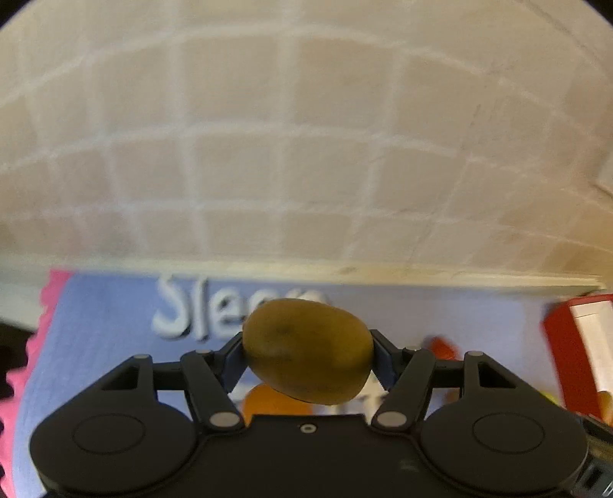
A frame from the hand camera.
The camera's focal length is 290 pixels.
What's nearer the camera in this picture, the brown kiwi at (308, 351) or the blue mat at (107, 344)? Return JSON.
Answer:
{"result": "brown kiwi"}
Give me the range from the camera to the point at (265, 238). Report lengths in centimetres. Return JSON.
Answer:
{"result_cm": 28.7}
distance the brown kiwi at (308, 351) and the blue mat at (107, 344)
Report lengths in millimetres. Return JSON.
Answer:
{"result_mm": 231}
